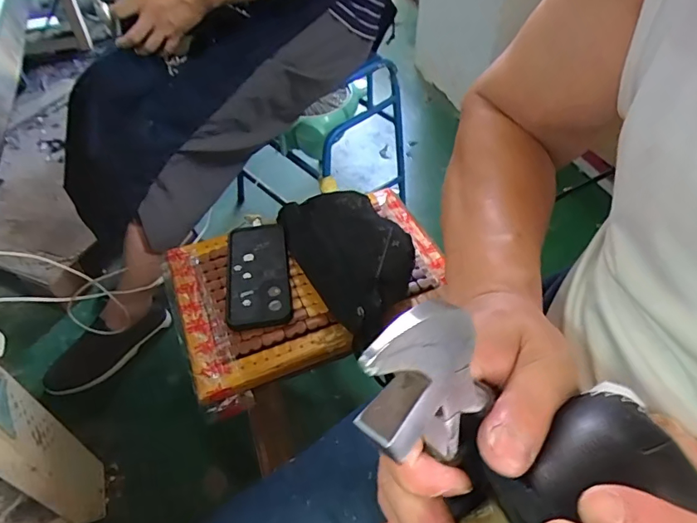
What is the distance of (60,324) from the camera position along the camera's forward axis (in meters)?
1.137

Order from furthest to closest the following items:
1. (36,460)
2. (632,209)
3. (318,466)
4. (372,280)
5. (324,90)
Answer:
(324,90) → (36,460) → (372,280) → (318,466) → (632,209)

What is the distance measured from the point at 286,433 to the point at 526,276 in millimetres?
504

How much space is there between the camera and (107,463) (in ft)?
3.035

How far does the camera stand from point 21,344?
1073 millimetres

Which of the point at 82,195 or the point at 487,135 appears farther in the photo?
the point at 82,195

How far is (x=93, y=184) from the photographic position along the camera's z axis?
0.853 m

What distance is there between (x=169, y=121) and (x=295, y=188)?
644mm

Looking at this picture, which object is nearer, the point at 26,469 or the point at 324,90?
the point at 26,469

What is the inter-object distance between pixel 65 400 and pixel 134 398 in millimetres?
135

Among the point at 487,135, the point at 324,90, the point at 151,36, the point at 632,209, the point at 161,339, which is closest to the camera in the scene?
the point at 632,209

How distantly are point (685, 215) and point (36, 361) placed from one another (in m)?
1.246

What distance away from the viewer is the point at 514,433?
176 mm

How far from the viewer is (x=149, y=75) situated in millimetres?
834

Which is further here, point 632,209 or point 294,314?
point 294,314

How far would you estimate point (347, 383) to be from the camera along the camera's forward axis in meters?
1.061

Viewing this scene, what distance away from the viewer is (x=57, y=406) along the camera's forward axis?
39.10 inches

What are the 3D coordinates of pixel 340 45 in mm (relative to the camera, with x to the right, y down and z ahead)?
(-15, -420, 934)

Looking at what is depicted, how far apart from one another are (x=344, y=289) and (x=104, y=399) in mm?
764

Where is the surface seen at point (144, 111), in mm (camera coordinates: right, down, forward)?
(-346, -254, 815)

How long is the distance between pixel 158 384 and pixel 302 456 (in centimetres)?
75.6

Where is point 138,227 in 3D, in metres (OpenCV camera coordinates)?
(-0.402, -0.066, 0.917)

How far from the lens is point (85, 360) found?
1082 millimetres
